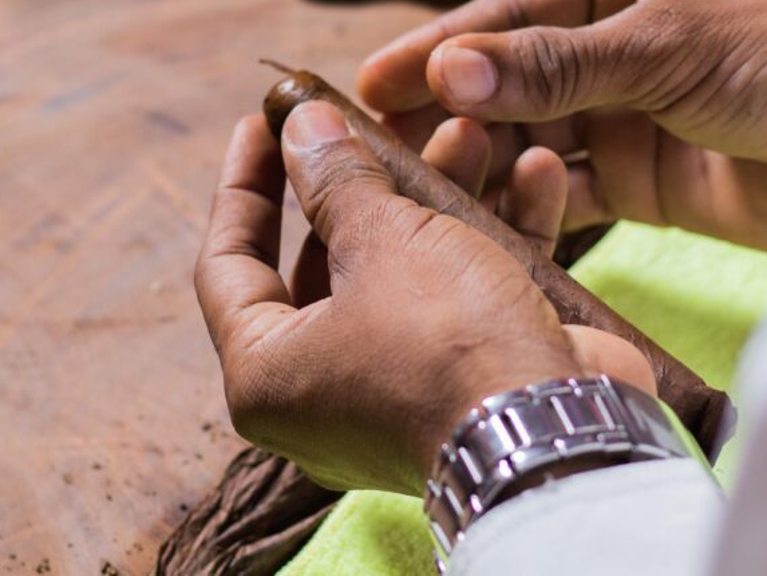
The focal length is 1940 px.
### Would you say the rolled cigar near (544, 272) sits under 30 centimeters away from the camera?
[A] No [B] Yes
A

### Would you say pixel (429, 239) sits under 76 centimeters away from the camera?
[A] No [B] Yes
B

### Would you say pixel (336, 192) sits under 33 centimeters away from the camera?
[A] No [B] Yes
A

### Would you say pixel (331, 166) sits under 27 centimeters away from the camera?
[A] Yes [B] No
B

